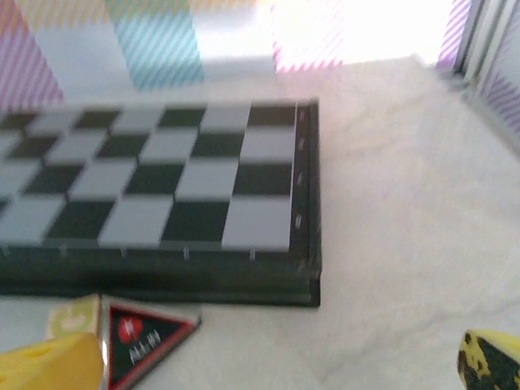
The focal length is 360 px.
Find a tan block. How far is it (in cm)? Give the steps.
Pixel: (74, 316)
Edge pixels: (49, 317), (99, 315)
Apparent size = √((99 - 49)² + (317 - 315)²) = 50 px
Actual size ≈ 3.1 cm
Depth = focal length · actual size / apparent size = 360 · 3.1 / 50 = 22.3 cm
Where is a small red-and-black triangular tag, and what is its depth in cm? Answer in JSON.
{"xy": [142, 341], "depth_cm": 21.1}
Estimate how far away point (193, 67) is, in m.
0.434
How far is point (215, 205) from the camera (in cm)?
23.8
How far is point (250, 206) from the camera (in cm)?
23.5
